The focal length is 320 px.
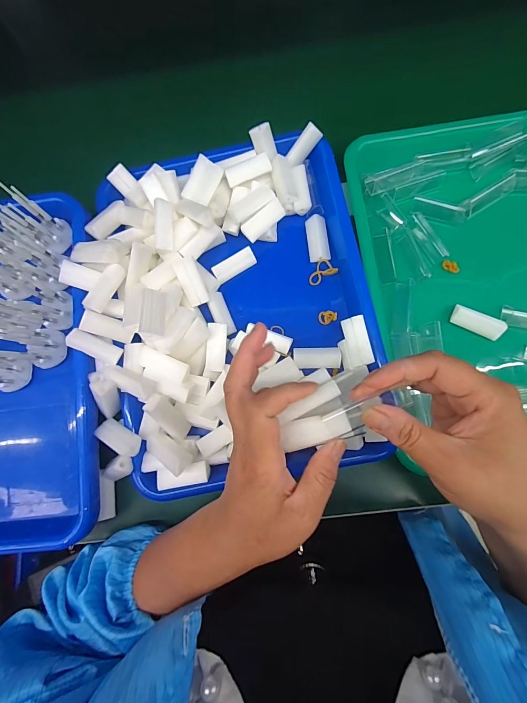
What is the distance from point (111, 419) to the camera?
305mm

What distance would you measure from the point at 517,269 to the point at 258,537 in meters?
0.354

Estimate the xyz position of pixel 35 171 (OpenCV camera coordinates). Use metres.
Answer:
(-0.776, -0.611, 1.090)

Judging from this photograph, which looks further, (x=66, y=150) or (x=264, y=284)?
(x=66, y=150)

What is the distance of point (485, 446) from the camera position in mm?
172

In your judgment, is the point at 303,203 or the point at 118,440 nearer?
the point at 118,440

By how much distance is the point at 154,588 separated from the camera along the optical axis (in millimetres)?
240

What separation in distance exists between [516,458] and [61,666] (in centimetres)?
31.2

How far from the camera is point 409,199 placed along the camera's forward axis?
0.335m

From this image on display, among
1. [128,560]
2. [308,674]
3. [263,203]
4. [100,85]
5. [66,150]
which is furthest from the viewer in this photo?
[66,150]

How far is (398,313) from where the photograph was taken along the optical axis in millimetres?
322

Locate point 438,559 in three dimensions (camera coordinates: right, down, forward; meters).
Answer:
(0.123, 0.147, 0.226)

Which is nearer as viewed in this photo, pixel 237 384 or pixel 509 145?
pixel 237 384

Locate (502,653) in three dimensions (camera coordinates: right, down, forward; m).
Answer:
(0.126, 0.159, 0.169)

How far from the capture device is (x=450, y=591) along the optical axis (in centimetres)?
19.9

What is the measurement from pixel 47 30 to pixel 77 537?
1344 millimetres

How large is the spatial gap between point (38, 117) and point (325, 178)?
123.5 centimetres

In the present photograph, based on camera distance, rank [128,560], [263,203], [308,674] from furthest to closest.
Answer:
[263,203] > [128,560] > [308,674]

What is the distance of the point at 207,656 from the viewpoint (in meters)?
0.177

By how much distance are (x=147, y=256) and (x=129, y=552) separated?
0.257 m

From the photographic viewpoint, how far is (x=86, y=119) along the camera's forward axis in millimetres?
1201

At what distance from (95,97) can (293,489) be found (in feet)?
4.868

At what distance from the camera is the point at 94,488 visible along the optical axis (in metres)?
0.287
